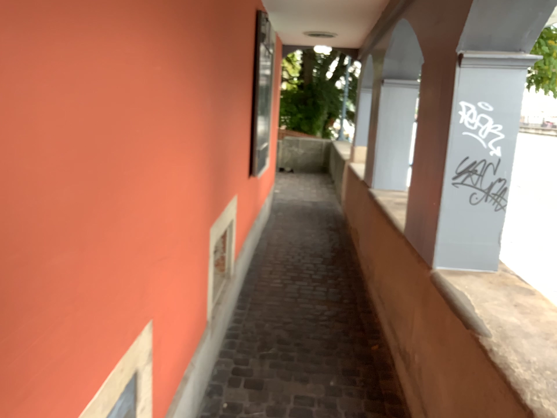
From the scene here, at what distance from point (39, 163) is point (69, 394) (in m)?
0.46

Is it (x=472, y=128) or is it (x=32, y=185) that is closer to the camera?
(x=32, y=185)

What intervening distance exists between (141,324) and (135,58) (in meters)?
0.70

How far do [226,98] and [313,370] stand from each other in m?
1.52

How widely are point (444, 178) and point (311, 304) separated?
63.5 inches

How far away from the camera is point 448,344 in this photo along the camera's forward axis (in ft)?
5.77

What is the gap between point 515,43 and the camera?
6.07 ft

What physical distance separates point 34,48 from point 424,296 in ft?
6.17

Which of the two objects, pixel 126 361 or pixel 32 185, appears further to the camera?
pixel 126 361

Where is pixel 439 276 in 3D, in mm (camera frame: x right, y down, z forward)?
(712, 289, 2020)

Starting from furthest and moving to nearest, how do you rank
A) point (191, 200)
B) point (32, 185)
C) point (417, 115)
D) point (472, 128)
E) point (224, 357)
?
point (224, 357) > point (417, 115) > point (472, 128) > point (191, 200) > point (32, 185)

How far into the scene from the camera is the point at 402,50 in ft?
12.5

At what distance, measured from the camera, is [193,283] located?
196 centimetres

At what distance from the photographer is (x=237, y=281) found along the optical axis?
3.41m

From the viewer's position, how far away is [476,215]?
207 centimetres

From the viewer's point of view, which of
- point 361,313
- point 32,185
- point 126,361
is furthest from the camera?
point 361,313

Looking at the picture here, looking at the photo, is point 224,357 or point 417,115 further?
point 224,357

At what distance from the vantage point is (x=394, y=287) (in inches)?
110

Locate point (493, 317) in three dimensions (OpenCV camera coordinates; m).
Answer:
(0.76, 0.37, 1.62)

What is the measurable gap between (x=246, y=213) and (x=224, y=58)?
1.57 m

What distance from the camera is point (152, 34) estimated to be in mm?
1212

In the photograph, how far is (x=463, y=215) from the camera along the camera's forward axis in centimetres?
207

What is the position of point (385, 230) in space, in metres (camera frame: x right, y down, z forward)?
(0.76, 0.15, 3.22)
